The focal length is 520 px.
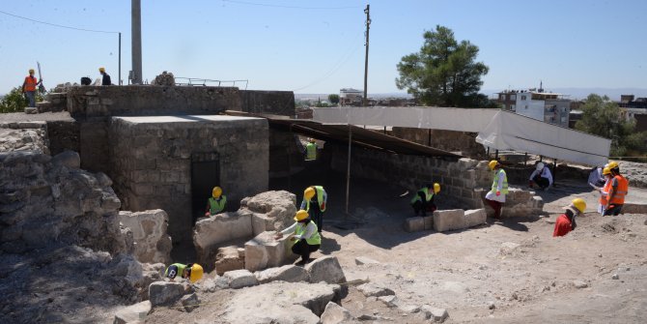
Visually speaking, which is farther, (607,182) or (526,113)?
(526,113)

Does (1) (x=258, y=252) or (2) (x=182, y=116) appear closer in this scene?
(1) (x=258, y=252)

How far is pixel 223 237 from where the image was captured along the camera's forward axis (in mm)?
8805

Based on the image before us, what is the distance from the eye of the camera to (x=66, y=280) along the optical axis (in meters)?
4.54

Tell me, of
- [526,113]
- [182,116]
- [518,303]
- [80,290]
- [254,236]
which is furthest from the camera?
[526,113]

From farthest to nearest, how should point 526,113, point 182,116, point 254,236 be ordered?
point 526,113, point 182,116, point 254,236

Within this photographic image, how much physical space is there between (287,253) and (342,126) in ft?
11.5

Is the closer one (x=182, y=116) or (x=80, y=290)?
(x=80, y=290)

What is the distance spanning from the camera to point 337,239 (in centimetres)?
964

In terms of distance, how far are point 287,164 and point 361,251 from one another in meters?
7.24

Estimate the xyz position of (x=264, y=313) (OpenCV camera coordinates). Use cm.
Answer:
(-51, 130, 445)

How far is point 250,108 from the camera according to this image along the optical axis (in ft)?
54.1

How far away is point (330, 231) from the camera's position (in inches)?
400

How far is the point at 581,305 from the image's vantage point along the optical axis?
206 inches

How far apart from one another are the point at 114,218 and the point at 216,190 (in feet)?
12.1

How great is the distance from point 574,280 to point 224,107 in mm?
9404

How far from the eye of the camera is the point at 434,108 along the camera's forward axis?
16.0 m

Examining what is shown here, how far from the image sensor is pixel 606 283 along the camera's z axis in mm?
5914

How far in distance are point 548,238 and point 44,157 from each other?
7.74 meters

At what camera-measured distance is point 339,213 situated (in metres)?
12.0

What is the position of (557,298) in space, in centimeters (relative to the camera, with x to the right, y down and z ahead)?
(257, 150, 571)

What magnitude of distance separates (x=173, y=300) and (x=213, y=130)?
5.97 metres

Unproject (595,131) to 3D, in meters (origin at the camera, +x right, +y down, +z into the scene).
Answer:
(17.22, -1.96, 32.94)
